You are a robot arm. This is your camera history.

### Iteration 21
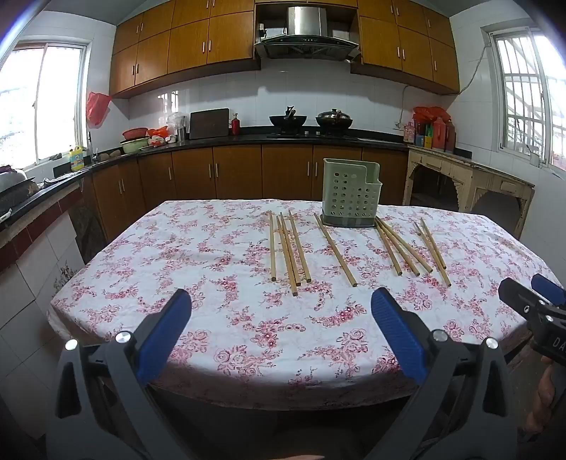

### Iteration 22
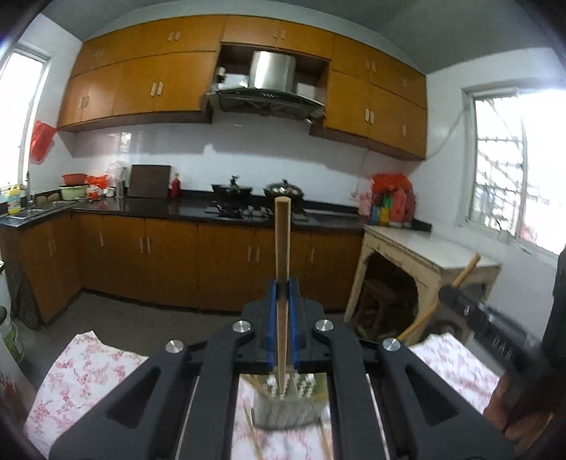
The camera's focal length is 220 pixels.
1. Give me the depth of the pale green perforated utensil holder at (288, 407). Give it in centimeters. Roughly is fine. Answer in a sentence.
The pale green perforated utensil holder at (288, 407) lies at roughly 25 centimeters from the camera.
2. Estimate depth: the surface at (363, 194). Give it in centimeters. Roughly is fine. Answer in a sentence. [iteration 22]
The range from the camera to the surface at (363, 194) is 202 centimeters.
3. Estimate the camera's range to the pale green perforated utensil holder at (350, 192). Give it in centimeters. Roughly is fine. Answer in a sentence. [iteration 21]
From where the picture was taken, the pale green perforated utensil holder at (350, 192) is about 45 centimeters away.
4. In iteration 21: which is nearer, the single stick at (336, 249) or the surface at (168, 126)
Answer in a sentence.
Checking the single stick at (336, 249) against the surface at (168, 126), the one with less depth is the single stick at (336, 249).
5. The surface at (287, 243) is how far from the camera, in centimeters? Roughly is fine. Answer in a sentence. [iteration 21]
Along the camera's viewing axis, the surface at (287, 243) is 41 centimeters out.
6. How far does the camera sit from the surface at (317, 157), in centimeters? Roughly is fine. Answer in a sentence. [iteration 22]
The photo places the surface at (317, 157) at a depth of 192 centimeters.
